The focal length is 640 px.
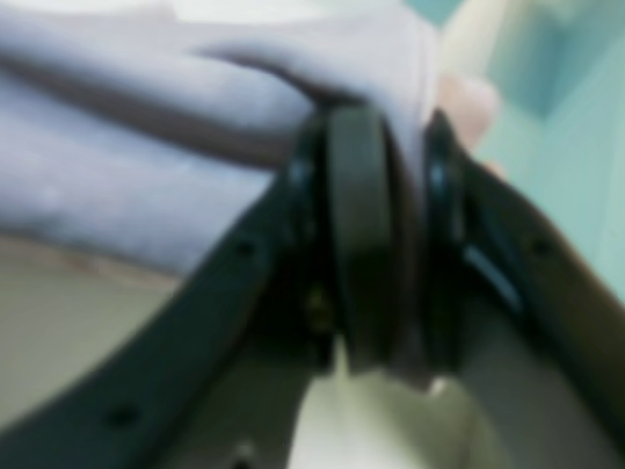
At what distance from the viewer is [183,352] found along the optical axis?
0.229 feet

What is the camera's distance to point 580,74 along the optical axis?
447 mm

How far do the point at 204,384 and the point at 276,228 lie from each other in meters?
0.03

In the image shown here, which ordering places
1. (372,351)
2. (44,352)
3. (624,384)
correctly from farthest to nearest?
(44,352) > (372,351) > (624,384)

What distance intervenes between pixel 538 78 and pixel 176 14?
0.944ft

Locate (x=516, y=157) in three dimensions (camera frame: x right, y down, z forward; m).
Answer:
(0.158, -0.059, 0.472)

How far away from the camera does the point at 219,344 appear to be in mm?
71

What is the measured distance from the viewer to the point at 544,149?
46.0 centimetres

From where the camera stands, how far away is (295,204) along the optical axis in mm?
95

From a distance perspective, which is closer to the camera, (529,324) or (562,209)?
(529,324)

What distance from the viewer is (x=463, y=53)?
0.49 meters

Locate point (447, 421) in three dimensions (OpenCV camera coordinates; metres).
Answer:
(0.084, 0.116, 0.394)

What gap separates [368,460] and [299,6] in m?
0.31

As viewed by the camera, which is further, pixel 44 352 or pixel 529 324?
pixel 44 352

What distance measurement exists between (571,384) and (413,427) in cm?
34.3

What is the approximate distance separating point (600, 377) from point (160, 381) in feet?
0.14

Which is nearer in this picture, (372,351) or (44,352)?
(372,351)

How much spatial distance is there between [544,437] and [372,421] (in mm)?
323

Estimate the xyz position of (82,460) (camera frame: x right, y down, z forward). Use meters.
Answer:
(-0.019, 0.019, 0.057)

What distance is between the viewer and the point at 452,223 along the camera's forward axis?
94 mm

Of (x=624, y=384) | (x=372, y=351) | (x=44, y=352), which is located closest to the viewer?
(x=624, y=384)

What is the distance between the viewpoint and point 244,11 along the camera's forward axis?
439 mm

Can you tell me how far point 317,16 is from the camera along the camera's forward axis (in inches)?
17.96
